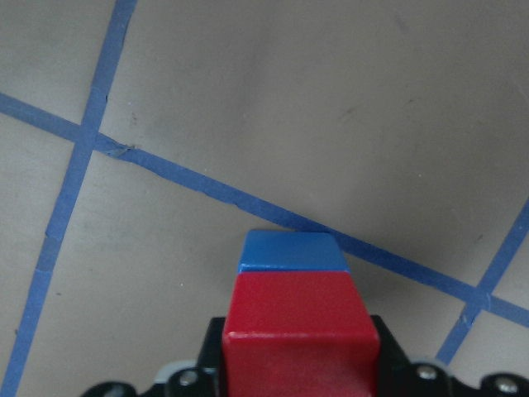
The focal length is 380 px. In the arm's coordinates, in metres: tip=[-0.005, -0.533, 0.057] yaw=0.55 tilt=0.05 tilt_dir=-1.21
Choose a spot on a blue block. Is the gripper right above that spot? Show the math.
Blue block: at (269, 251)
Spot straight below the gripper: (294, 338)
Offset right in the picture ≈ -0.010 m
Offset up in the picture ≈ 0.030 m
Picture right, in the arm's axes = (cos(yaw), sin(yaw)) = (cos(0.55), sin(0.55)) = (0.853, 0.523)
Picture up, in the arm's axes = (-sin(yaw), cos(yaw)) = (-0.523, 0.853)
Move = offset right × picture right + offset up × picture up = -0.010 × (0.853, 0.523) + 0.030 × (-0.523, 0.853) = (-0.024, 0.020) m
Goal = tip + move = (-0.005, -0.533) + (-0.024, 0.020) = (-0.029, -0.513) m
Distance to move = √((-0.024)² + 0.020²) = 0.031 m
Lined up (within 0.02 m)? 0.031 ≥ 0.02, so no
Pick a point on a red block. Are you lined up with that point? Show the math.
Red block: at (300, 337)
Spot straight below the gripper: (294, 338)
Offset right in the picture ≈ 0.000 m
Offset up in the picture ≈ 0.020 m
Picture right, in the arm's axes = (cos(yaw), sin(yaw)) = (cos(0.55), sin(0.55)) = (0.853, 0.523)
Picture up, in the arm's axes = (-sin(yaw), cos(yaw)) = (-0.523, 0.853)
Move = offset right × picture right + offset up × picture up = 0.000 × (0.853, 0.523) + 0.020 × (-0.523, 0.853) = (-0.010, 0.017) m
Goal = tip + move = (-0.005, -0.533) + (-0.010, 0.017) = (-0.015, -0.516) m
Distance to move = √((-0.010)² + 0.017²) = 0.01972 m
Lined up (within 0.02 m)? 0.01972 < 0.02, so yes
